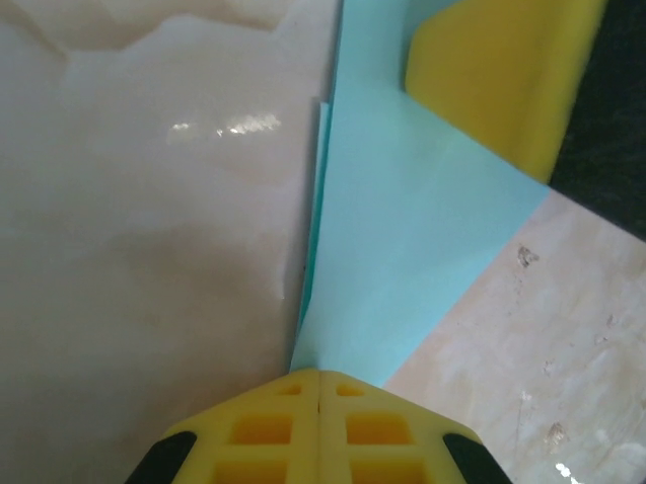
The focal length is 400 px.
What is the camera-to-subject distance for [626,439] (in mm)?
218

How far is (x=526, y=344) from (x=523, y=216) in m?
0.050

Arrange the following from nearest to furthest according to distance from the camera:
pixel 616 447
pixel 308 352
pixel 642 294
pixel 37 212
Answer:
pixel 37 212 → pixel 308 352 → pixel 642 294 → pixel 616 447

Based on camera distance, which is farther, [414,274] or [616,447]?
[616,447]

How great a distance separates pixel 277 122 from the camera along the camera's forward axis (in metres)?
0.077

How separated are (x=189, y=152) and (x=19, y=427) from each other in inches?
2.17

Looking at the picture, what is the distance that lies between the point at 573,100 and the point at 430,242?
0.053m

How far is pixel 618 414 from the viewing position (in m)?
0.203

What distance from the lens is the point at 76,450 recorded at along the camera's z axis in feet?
0.234

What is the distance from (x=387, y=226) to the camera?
96mm

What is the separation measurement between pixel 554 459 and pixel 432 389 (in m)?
0.103

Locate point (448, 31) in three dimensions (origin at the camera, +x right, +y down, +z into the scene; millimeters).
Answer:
(23, -39, 74)

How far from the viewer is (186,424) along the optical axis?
0.217ft

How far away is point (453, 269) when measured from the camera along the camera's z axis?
0.112 metres

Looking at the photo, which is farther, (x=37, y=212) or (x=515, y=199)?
(x=515, y=199)

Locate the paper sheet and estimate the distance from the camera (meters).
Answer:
[405, 253], 0.101 meters

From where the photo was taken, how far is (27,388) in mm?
65

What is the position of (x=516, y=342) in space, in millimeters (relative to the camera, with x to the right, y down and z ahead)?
(68, 35, 139)

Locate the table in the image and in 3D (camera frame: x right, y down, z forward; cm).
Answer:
[152, 253], at (-3.1, 0.2, 7.1)
